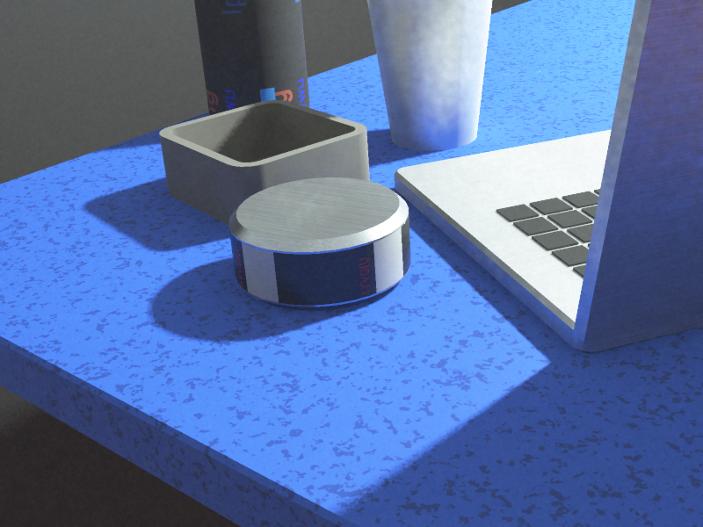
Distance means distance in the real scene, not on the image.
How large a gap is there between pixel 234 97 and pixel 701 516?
0.47m

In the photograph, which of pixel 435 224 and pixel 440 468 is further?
pixel 435 224

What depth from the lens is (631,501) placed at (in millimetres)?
312

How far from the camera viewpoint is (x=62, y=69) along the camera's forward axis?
96.2 cm

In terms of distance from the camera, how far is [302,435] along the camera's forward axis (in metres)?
0.36

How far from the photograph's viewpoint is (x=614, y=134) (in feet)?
1.10

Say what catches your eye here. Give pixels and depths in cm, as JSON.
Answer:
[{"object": "tray", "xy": [255, 141], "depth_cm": 62.2}]

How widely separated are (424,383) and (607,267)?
0.08 metres

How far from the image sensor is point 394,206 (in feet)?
1.49

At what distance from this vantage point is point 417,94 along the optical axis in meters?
0.61

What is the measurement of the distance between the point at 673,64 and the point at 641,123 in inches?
0.85

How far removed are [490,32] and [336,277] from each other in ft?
1.83

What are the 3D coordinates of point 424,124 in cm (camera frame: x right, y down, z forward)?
(4.6, -8.8, 61.9)

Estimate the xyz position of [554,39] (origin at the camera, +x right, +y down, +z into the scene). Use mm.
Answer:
(181, -200, 878)

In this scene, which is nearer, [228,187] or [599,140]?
[228,187]

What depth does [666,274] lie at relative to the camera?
0.38 metres

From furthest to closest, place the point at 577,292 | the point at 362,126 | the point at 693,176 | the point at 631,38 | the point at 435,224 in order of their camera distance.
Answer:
the point at 362,126 > the point at 435,224 > the point at 577,292 > the point at 693,176 > the point at 631,38

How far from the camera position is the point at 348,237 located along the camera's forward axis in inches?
16.88
